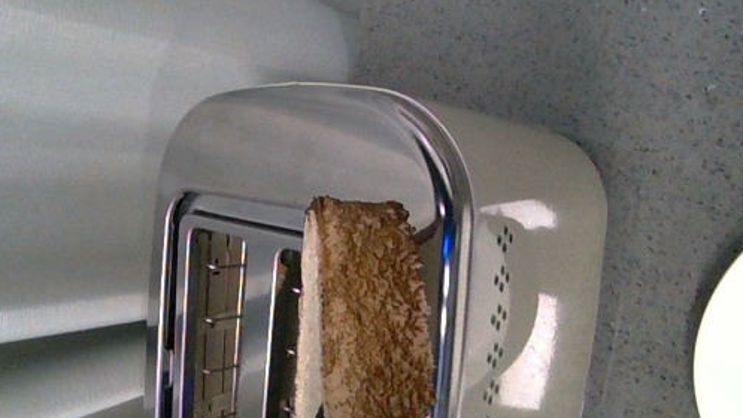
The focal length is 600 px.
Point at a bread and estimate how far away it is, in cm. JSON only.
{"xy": [363, 306], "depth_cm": 8.8}
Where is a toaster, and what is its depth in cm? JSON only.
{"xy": [502, 197], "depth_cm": 19.7}
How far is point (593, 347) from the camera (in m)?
0.321
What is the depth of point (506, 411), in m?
0.220
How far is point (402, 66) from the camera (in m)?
0.387
